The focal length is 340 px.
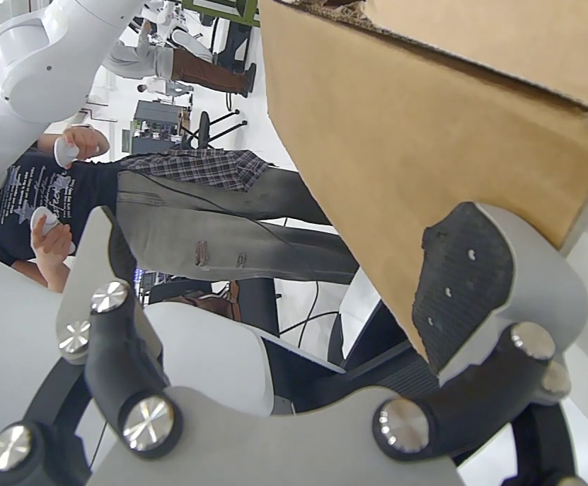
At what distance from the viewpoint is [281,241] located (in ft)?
3.303

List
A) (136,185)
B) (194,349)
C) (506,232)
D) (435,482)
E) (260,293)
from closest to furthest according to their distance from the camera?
(435,482) < (506,232) < (194,349) < (136,185) < (260,293)

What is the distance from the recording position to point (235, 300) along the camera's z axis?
4.700ft

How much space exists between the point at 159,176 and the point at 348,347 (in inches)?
26.46

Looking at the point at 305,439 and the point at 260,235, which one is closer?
the point at 305,439

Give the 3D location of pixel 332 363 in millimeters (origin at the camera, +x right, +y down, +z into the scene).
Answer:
(91, 298, 879)

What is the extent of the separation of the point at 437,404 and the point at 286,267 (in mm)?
958

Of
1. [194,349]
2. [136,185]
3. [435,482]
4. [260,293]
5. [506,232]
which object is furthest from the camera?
[260,293]

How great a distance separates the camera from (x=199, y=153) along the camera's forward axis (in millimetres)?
993

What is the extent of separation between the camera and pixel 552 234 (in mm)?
78

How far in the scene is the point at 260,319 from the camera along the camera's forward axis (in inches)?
48.78

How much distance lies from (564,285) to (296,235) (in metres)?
0.956

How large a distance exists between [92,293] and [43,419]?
0.028 metres

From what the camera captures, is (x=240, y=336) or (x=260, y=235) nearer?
(x=240, y=336)

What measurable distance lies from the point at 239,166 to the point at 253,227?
0.609 ft

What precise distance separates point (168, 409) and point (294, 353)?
2.101 feet

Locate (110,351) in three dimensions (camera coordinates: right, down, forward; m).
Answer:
(-0.039, 0.023, 0.074)

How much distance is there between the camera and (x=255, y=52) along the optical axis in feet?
9.701

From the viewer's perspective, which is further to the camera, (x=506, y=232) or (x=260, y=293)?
(x=260, y=293)

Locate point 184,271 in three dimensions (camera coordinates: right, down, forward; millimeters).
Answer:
(-316, 83, 972)

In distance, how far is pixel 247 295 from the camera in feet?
4.389

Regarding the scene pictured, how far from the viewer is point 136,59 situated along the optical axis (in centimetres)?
239.4

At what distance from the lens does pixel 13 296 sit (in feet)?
1.249
